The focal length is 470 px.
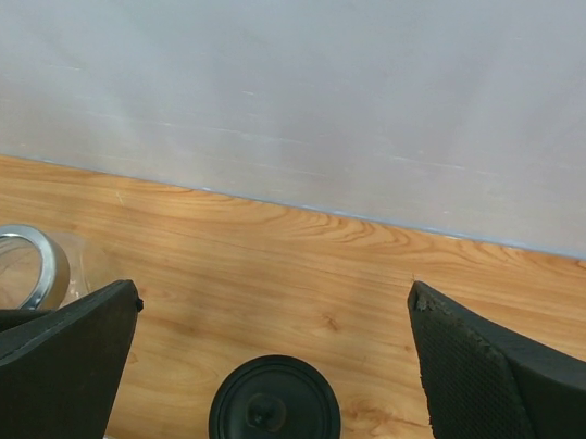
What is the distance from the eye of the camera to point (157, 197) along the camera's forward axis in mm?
405

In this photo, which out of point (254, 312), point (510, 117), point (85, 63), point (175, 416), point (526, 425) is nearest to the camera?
point (526, 425)

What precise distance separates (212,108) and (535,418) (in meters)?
0.273

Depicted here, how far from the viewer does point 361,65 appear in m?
0.246

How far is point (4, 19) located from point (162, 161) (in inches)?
5.55

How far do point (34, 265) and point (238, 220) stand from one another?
0.526ft

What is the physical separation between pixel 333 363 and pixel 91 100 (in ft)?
0.830

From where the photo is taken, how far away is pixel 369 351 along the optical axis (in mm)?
331

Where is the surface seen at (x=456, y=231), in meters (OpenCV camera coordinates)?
(0.127, 0.010, 0.366)

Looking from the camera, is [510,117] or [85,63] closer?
[510,117]

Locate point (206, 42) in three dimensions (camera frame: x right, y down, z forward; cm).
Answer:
(-4.8, -9.7, 25.8)

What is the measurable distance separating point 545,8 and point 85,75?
0.267m

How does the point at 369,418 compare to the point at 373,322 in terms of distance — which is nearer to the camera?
the point at 369,418

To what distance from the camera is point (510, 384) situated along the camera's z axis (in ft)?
0.258

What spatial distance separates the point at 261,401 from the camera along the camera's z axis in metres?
0.215

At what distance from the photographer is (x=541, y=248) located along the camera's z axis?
0.355m

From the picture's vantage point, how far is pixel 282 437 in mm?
208

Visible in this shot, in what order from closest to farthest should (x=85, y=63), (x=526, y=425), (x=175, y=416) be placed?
(x=526, y=425) < (x=85, y=63) < (x=175, y=416)

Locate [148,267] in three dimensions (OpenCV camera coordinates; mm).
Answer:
(-117, 39, 374)

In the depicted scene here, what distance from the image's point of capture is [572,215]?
313 millimetres

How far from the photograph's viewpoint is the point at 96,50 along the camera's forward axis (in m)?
0.285

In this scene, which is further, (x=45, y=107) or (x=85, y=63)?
(x=45, y=107)

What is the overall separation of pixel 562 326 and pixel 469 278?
7.0 cm
